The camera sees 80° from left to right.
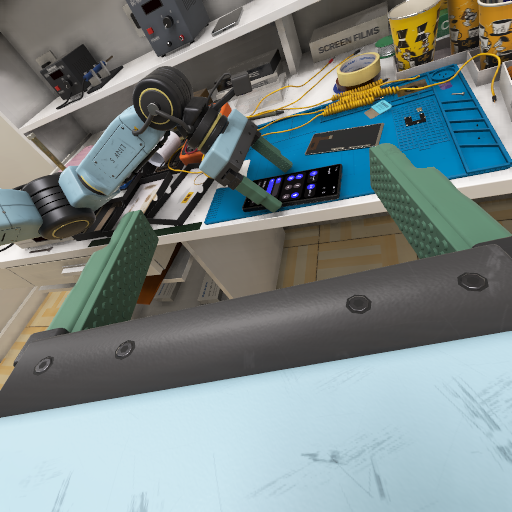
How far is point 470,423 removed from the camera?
4.0 centimetres

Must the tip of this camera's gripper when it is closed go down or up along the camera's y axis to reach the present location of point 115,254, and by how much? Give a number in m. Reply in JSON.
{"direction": "down", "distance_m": 0.028}

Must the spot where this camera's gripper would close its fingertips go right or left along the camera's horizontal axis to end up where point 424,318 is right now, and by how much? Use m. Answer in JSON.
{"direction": "right", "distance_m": 0.030}

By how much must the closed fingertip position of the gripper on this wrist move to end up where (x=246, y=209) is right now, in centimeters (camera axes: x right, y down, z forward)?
(-1.5, -5.0, 36.4)

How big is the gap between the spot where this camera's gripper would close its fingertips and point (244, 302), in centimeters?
9.1

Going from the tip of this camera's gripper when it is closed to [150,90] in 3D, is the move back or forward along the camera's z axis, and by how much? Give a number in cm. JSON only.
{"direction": "forward", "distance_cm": 24.2}

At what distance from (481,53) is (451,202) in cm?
58.0

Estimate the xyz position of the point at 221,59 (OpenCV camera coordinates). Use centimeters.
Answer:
(-11.0, -62.5, 97.1)

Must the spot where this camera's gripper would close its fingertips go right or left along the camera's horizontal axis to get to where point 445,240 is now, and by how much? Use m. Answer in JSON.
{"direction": "right", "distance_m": 0.053}

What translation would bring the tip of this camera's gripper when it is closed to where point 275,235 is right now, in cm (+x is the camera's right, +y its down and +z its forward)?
(9.2, -6.7, 127.1)

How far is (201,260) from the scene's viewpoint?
86.4 centimetres

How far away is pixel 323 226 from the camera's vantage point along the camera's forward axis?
58.49 inches

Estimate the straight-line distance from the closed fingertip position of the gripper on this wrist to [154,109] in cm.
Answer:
32.5

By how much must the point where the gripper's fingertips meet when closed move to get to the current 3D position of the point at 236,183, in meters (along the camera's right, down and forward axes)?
(-0.027, -0.077, 0.295)

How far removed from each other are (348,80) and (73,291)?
0.68 m

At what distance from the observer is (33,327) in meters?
1.91

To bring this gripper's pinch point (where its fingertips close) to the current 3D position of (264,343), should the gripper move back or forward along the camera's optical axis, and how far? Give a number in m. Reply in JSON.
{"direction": "back", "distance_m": 0.092}

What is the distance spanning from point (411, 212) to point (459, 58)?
25.41 inches

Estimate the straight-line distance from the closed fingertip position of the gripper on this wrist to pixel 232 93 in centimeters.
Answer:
32.6

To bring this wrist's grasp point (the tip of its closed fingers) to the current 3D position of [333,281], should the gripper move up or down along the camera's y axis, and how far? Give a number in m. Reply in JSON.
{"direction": "down", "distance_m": 0.034}
